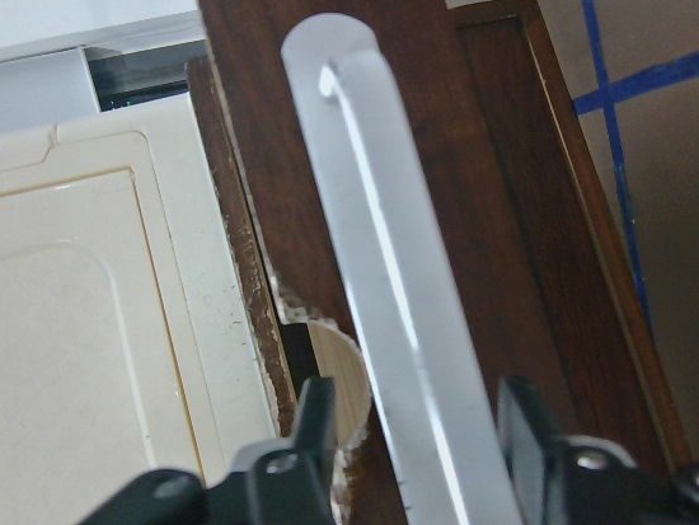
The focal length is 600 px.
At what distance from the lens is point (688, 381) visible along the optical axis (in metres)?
0.301

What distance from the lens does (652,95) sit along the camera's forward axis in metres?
0.269

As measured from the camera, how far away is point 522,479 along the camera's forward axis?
0.124m

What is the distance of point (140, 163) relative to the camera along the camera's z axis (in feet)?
1.047

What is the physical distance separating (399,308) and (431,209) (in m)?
0.026

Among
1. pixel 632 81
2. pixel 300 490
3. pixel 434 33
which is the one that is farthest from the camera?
pixel 632 81

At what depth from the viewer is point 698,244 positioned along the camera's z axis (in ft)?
0.874

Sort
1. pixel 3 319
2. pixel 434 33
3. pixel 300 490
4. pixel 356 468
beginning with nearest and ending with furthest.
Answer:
1. pixel 300 490
2. pixel 356 468
3. pixel 434 33
4. pixel 3 319

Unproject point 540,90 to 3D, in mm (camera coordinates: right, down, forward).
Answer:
(109, -98, 334)

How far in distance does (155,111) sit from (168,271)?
88 millimetres

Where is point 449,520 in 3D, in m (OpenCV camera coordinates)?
(0.024, 0.062, 0.144)

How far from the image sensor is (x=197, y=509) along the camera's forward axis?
10.2cm

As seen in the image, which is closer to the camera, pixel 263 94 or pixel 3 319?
pixel 263 94

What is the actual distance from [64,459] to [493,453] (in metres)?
0.240

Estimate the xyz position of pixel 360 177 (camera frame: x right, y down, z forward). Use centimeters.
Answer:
(0.3, -2.2, 15.4)

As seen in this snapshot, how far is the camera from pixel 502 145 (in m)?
0.328

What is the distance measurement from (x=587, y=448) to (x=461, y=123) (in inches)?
4.50

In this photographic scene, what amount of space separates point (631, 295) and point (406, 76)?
0.672 ft

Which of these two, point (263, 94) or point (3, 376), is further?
point (3, 376)

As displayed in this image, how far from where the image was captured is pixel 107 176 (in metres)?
0.317

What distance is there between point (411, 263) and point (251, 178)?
2.30 inches

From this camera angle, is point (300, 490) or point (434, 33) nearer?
point (300, 490)

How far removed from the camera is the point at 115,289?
309 millimetres
